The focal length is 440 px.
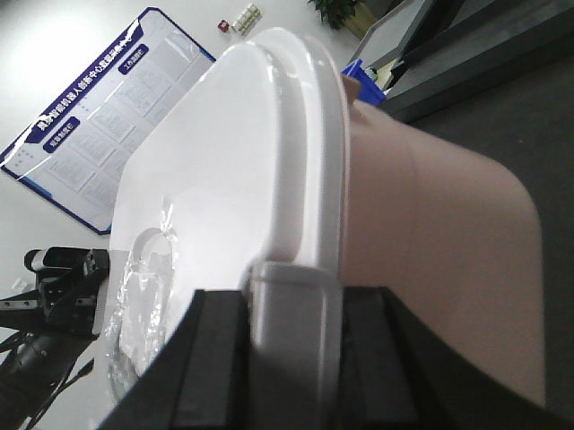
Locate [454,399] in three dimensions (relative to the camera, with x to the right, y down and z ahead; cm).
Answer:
(2.5, 3.0, 6.8)

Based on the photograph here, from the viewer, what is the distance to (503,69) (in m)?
0.74

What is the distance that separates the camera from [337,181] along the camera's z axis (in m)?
0.12

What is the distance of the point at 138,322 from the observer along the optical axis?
18.1cm

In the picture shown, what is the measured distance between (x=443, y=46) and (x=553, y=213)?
26.02 inches

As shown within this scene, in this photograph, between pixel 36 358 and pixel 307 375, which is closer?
pixel 307 375

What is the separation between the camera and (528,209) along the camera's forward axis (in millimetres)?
183

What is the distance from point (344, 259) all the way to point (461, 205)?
0.06 meters

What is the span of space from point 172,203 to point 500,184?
0.13 m

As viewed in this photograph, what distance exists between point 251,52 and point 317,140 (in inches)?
2.07

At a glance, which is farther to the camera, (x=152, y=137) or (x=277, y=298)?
(x=152, y=137)

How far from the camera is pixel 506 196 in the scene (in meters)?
0.17

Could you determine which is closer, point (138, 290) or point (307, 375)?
point (307, 375)

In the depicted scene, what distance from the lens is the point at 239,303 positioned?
0.320ft

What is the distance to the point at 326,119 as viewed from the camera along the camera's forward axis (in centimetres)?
12.2

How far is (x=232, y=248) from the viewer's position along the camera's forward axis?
131 millimetres

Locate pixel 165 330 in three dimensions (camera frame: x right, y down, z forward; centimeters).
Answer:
(-4.4, 4.7, 16.1)
